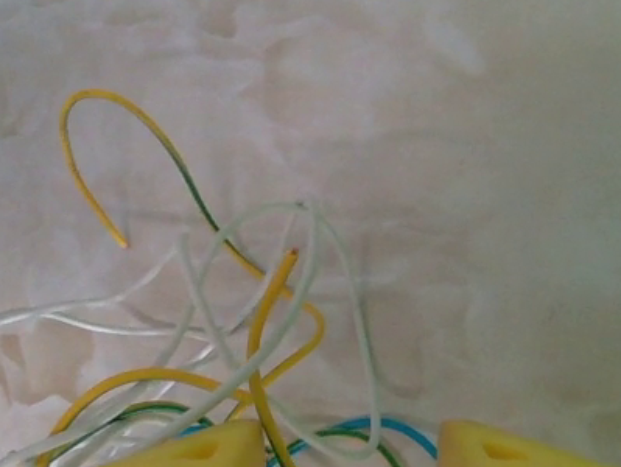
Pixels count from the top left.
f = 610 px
How far does the point at <413, 140> lie from the point of view of this shot? Use mm. Reply in plain English.
It's 139 mm away.
Ranking the point at <25, 452> and the point at <620, 63> by distance from the camera, which comes out farther? Reply in plain English.
The point at <25, 452>.
What's the distance to the point at <38, 189> from the camera position? Use mm. Reply in plain English.
195 mm.
Is it the case that the point at <413, 91> lies farther from the camera than the point at <620, 167>?
Yes
I want to know how far the point at <217, 106> is from the camera. Use mm. Reply in plain English.
The depth is 166 mm.
Please determine how far apart the point at <25, 452> and the point at <620, 63> are. Use mm. Reply in plain English.
About 182 mm apart.
